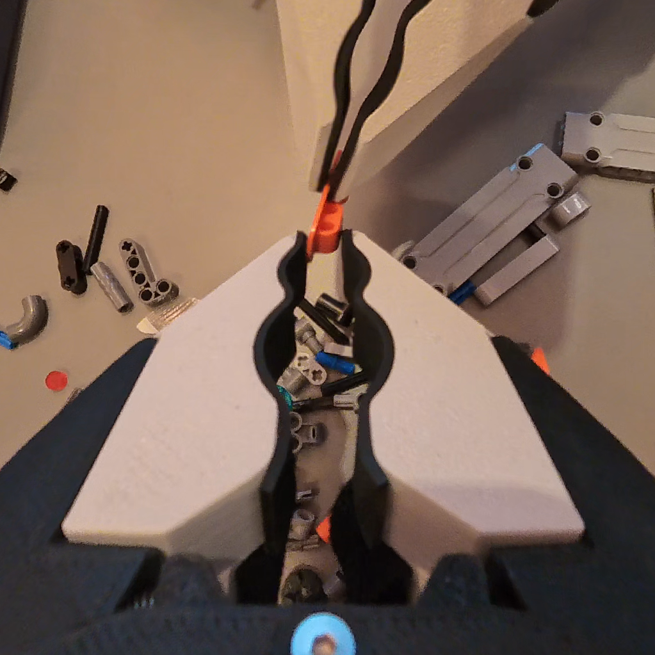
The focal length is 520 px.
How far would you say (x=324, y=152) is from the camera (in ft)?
0.43

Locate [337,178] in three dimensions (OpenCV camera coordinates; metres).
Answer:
(0.003, -0.042, 0.137)

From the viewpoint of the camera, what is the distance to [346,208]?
0.22m

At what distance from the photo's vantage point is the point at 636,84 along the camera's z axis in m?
0.22

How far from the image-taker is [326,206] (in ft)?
0.48

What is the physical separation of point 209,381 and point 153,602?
3.3 centimetres

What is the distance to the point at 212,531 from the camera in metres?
0.07

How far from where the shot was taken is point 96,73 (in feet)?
0.80

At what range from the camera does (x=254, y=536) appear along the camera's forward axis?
0.07 meters

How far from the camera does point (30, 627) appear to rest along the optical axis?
0.187ft

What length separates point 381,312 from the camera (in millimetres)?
101

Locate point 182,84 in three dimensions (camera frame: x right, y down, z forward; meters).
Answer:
(-0.070, -0.119, 0.239)

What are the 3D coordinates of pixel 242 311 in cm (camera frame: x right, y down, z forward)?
(-1.7, -0.4, 10.1)
